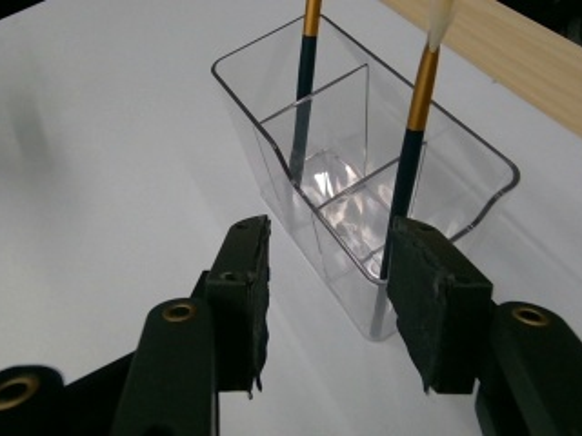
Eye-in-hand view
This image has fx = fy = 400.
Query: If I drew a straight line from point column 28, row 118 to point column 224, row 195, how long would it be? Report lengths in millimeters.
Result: I get 218 mm.
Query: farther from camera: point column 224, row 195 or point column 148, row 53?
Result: I think point column 148, row 53.
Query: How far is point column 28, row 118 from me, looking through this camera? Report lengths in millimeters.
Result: About 352 mm.
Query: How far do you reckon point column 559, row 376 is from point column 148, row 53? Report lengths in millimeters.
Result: About 405 mm apart.
